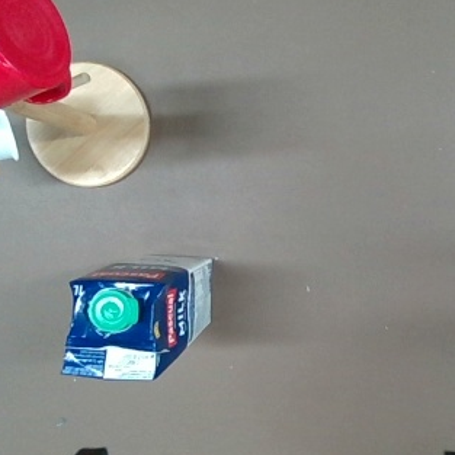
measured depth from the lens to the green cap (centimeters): 40.4
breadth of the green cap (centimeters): 3.7
